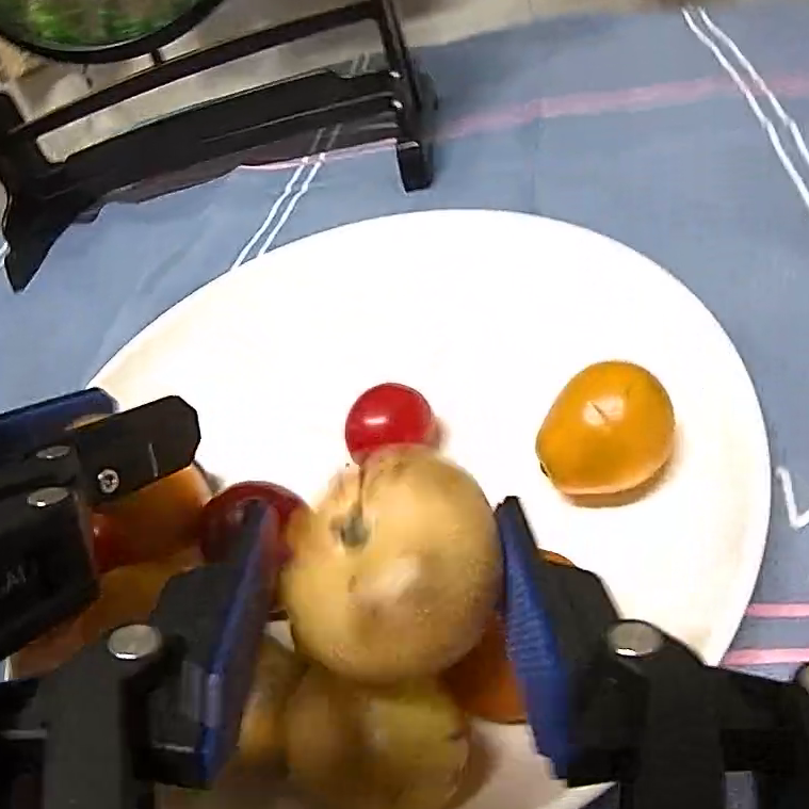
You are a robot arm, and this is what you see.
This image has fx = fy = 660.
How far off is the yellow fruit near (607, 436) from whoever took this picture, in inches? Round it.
7 inches
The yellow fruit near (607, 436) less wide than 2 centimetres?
no
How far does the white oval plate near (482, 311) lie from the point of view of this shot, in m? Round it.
0.26 metres
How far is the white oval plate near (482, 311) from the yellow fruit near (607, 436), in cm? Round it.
10 centimetres
